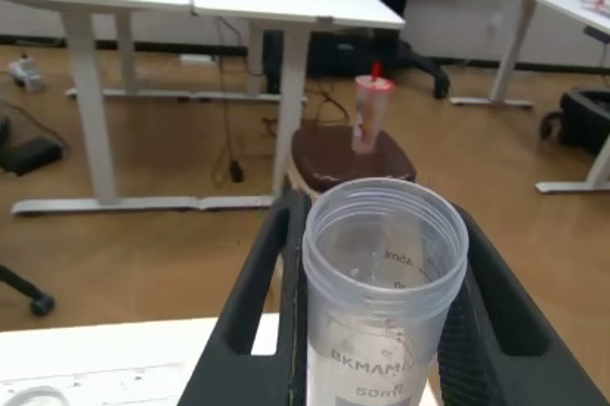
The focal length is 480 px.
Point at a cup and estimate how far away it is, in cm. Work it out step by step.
Pixel: (374, 87)
Edges: (370, 152), (375, 78)
Size in the image = √((375 − 370)² + (152 − 78)²) = 74 px
Real size ≈ 18.3 cm
Depth = focal length × real size ÷ size in the image = 480 × 18.3 ÷ 74 = 118.7 cm
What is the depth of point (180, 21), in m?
2.85
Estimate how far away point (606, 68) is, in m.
3.74
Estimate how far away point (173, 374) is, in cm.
37.2
